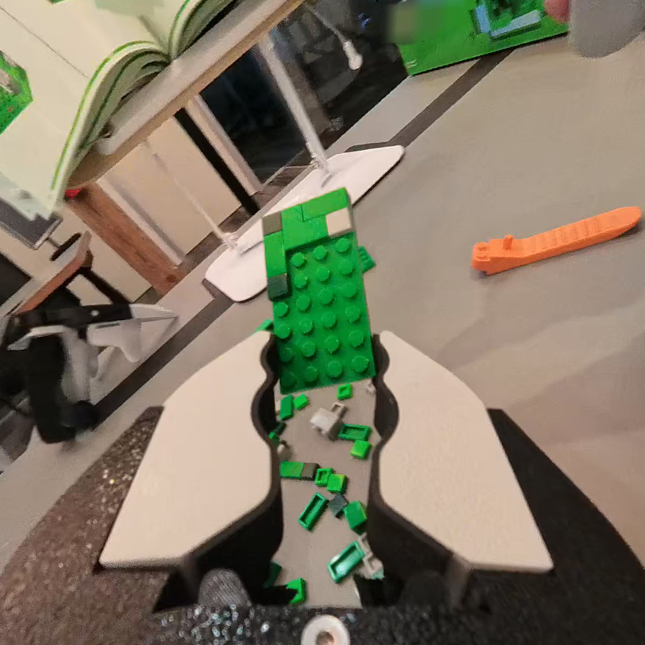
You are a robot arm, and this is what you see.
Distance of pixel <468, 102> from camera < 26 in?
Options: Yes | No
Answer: Yes
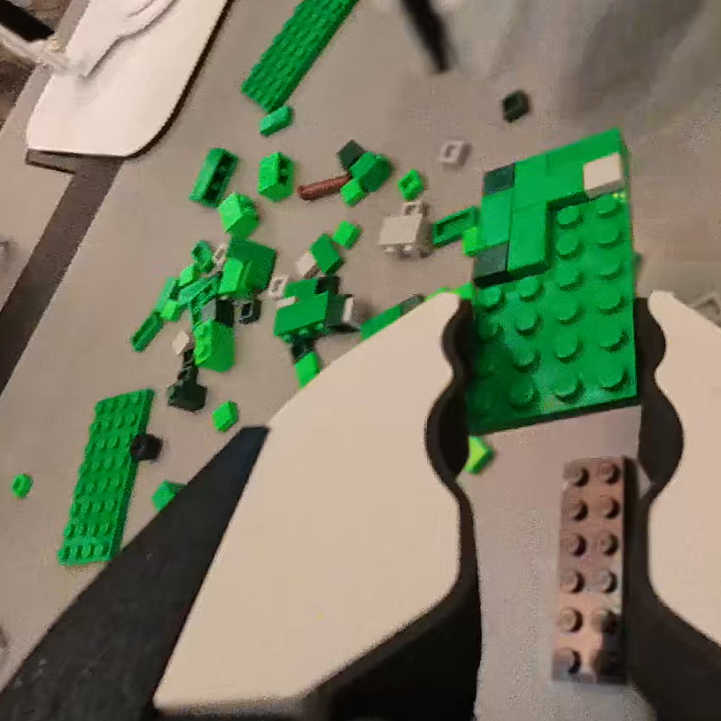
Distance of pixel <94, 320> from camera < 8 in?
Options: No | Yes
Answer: No
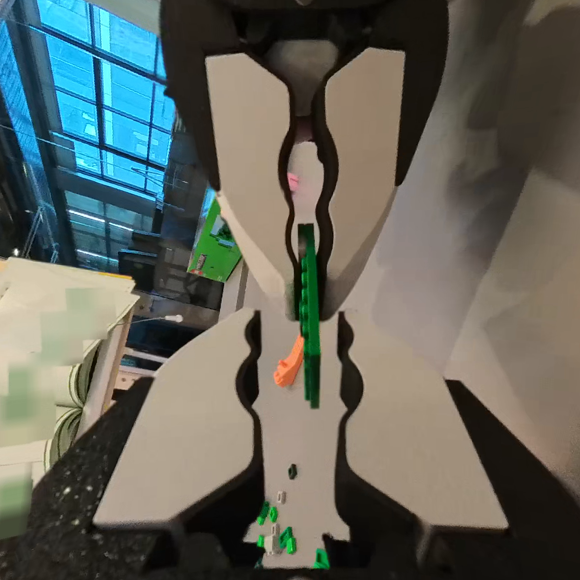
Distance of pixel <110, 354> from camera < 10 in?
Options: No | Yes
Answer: No
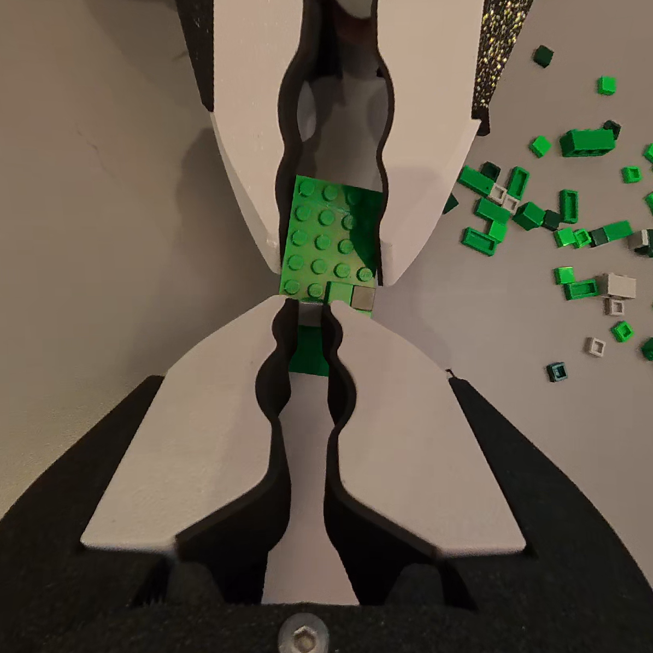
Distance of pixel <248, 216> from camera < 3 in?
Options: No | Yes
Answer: No
